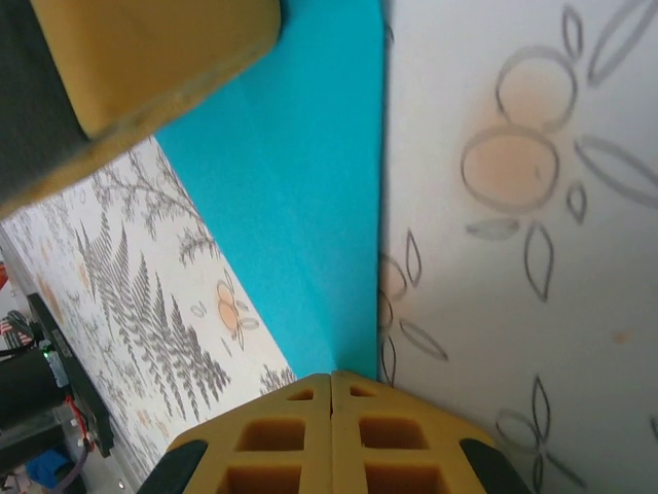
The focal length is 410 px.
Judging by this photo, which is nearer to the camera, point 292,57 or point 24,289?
point 292,57

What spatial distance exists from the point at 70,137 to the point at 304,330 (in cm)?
6.2

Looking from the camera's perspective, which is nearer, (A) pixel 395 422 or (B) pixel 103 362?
(A) pixel 395 422

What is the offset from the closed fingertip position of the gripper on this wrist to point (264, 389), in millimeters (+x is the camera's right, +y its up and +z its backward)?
(-20, -10, -30)

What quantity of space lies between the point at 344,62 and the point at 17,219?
0.440 metres

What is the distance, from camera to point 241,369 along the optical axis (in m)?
0.131

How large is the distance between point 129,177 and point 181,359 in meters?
0.077

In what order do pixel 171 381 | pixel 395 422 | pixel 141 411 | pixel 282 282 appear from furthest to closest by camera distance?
pixel 141 411, pixel 171 381, pixel 282 282, pixel 395 422

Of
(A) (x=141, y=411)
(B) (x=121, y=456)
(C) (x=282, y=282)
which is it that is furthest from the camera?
(B) (x=121, y=456)

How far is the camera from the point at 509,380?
0.207 ft

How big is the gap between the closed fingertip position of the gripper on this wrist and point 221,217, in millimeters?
53

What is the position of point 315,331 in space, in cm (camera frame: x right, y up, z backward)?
(-0.3, -2.0, -9.4)

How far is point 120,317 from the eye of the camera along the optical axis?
0.718ft

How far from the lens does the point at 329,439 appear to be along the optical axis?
0.064 meters

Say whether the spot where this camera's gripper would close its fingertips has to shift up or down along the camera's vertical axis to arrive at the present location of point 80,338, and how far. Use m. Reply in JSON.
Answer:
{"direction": "down", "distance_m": 0.042}

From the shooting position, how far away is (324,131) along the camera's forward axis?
2.90 inches

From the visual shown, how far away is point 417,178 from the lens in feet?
0.210

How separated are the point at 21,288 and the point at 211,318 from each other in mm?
546

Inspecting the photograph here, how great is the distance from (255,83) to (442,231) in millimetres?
48

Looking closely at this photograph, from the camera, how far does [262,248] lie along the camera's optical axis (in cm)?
9.9

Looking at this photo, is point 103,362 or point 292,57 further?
point 103,362

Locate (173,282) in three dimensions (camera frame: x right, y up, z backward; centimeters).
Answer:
(-5.8, -1.3, -15.0)

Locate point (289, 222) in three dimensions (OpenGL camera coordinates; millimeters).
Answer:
(-9, 5, -88)

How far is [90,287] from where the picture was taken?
0.251 metres

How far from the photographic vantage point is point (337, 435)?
6.5 centimetres

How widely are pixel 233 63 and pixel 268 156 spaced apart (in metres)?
0.022

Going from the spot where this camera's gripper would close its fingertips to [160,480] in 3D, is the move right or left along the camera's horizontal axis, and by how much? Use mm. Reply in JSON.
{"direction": "left", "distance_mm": 24}
